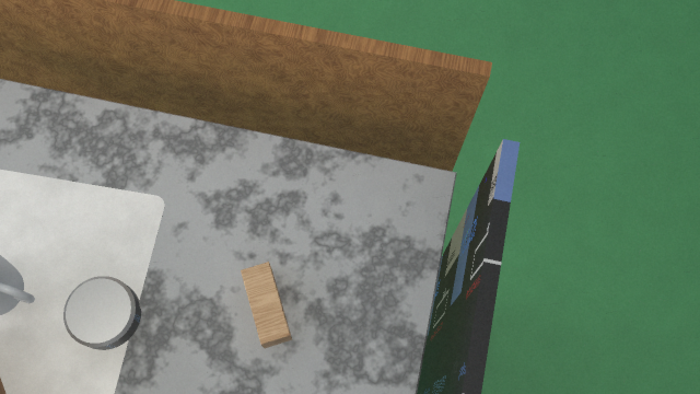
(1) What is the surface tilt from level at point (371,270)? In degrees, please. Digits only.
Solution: 0
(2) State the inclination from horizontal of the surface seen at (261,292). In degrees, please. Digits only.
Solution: 0
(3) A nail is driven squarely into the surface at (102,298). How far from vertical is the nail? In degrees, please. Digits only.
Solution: 0
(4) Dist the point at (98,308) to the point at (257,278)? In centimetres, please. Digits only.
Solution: 19.0
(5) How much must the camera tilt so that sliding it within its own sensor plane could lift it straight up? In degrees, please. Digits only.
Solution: 71
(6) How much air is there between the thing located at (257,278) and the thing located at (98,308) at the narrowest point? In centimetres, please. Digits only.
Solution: 13.0
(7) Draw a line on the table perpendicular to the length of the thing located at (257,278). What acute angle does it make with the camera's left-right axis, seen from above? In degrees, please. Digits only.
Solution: 19
